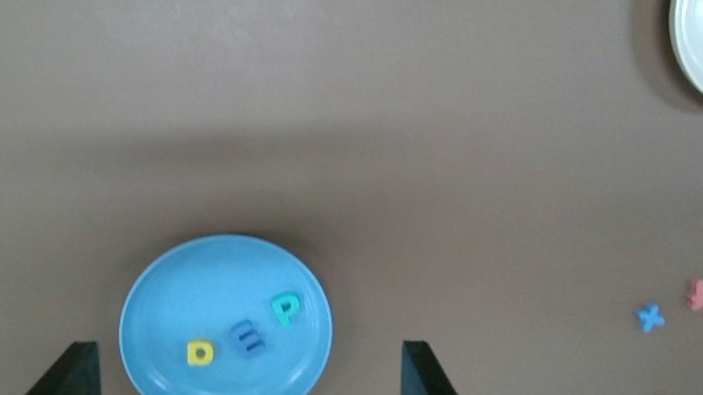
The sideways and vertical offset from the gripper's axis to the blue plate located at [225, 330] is 1.9 inches to the left and 5.3 inches down.
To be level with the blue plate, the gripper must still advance 12.7 inches.
